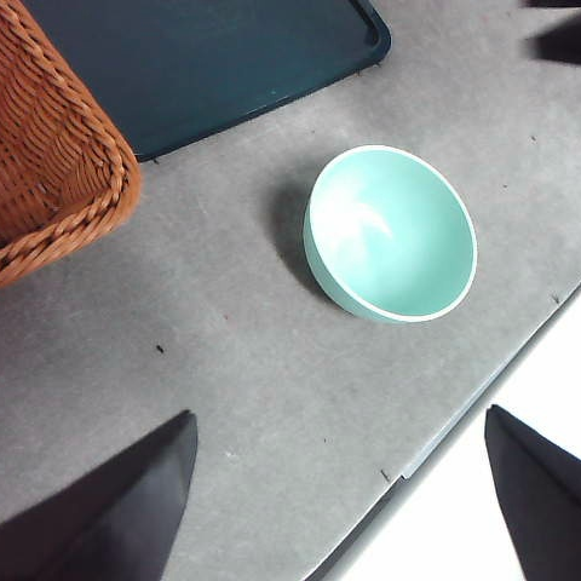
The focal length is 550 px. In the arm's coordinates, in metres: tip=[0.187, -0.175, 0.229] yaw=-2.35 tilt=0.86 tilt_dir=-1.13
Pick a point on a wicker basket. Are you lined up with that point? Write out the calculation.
Wicker basket: pixel (45, 174)
Going straight down, the gripper lands at: (204, 497)
Offset right in the picture ≈ -0.107 m
Offset up in the picture ≈ 0.161 m
Picture right, in the arm's axes = (cos(yaw), sin(yaw)) = (cos(-2.35), sin(-2.35)) = (-0.703, -0.711)
Picture up, in the arm's axes = (-sin(yaw), cos(yaw)) = (0.711, -0.703)
Move = offset right × picture right + offset up × picture up = -0.107 × (-0.703, -0.711) + 0.161 × (0.711, -0.703) = (0.190, -0.037) m
Target = tip + move = (0.187, -0.175) + (0.190, -0.037) = (0.377, -0.212) m
Distance to move = √(0.190² + (-0.037)²) = 0.194 m
Lined up (within 0.02 m)? 0.194 ≥ 0.02, so no
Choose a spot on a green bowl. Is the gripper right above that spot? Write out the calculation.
Green bowl: pixel (389, 230)
Going straight down, the gripper lands at: (204, 497)
Offset right in the picture ≈ 0.116 m
Offset up in the picture ≈ 0.189 m
Picture right, in the arm's axes = (cos(yaw), sin(yaw)) = (cos(-2.35), sin(-2.35)) = (-0.703, -0.711)
Picture up, in the arm's axes = (-sin(yaw), cos(yaw)) = (0.711, -0.703)
Move = offset right × picture right + offset up × picture up = 0.116 × (-0.703, -0.711) + 0.189 × (0.711, -0.703) = (0.053, -0.215) m
Target = tip + move = (0.187, -0.175) + (0.053, -0.215) = (0.240, -0.390) m
Distance to move = √(0.053² + (-0.215)²) = 0.221 m
Lined up (within 0.02 m)? 0.221 ≥ 0.02, so no
